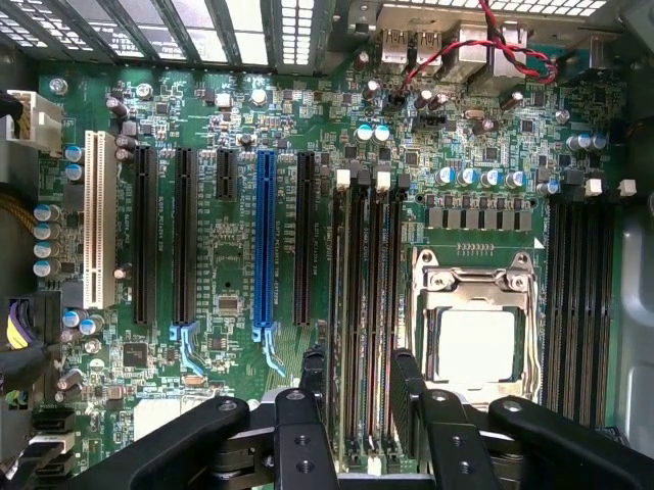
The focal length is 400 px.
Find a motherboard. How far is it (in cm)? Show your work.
Pixel: (252, 219)
Edge pixels: (35, 266), (551, 268)
Size in the image = sqrt((551 - 35)^2 + (268 - 266)^2) = 516 px
Real size: about 27.5 cm
Depth = focal length * real size / size in the image = 400 * 27.5 / 516 = 21.3 cm
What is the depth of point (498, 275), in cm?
22.2
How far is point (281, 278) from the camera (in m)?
0.216
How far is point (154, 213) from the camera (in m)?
0.206
